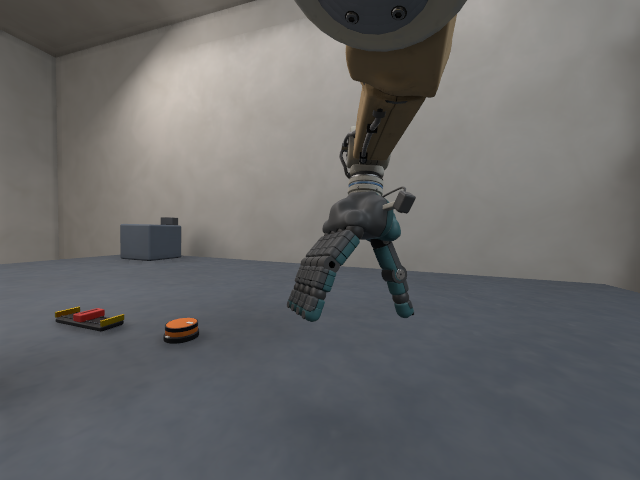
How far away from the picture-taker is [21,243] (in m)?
2.459

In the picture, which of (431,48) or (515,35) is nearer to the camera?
(431,48)

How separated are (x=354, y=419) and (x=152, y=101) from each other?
292.3 centimetres

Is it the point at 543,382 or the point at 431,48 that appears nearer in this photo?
the point at 431,48

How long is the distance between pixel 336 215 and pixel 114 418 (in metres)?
0.389

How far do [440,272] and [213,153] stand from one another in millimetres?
1978

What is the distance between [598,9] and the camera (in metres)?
1.329

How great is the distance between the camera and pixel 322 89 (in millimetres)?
1793

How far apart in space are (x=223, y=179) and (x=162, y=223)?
585mm

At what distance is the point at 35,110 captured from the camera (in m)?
2.520

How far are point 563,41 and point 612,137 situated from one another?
0.595m

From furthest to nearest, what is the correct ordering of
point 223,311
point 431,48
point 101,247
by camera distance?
point 101,247, point 223,311, point 431,48

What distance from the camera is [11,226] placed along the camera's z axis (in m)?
2.391

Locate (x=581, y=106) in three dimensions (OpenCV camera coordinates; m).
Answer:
(1.435, -0.732, 1.363)

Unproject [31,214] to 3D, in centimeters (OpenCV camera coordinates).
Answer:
(-292.6, -25.9, 251.9)

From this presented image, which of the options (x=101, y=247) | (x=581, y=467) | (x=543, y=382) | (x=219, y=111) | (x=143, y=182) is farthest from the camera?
(x=101, y=247)

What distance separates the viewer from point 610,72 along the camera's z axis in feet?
4.339

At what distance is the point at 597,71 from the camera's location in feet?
4.390

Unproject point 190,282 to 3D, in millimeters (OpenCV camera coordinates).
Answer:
(-557, 183, 1068)

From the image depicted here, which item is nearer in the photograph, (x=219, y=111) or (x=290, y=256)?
(x=290, y=256)

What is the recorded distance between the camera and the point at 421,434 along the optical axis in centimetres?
29.3

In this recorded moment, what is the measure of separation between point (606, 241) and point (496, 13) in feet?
4.740

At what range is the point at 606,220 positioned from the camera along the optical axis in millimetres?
1345
